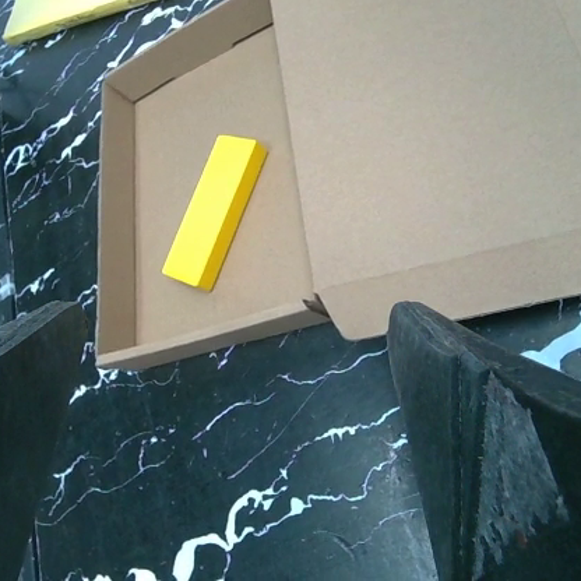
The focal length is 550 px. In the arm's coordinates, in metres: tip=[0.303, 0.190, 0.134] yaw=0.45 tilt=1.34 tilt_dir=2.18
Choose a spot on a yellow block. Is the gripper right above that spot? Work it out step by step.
Yellow block: at (210, 224)
Where the gripper would land: (383, 380)
Gap right in the picture ≈ -0.082 m
Gap up in the picture ≈ 0.090 m
Picture right, in the arm's axes = (cos(yaw), sin(yaw)) = (cos(0.45), sin(0.45)) = (0.900, 0.435)
Picture up, in the arm's axes = (-sin(yaw), cos(yaw)) = (-0.435, 0.900)
Move = gap right * picture right + gap up * picture up = -0.082 * (0.900, 0.435) + 0.090 * (-0.435, 0.900) = (-0.113, 0.045) m
Goal = tip + move = (0.303, 0.190) + (-0.113, 0.045) = (0.190, 0.235) m
Distance to move = sqrt((-0.113)^2 + 0.045^2) = 0.122 m
Lined up (within 0.02 m)? 0.122 >= 0.02, so no
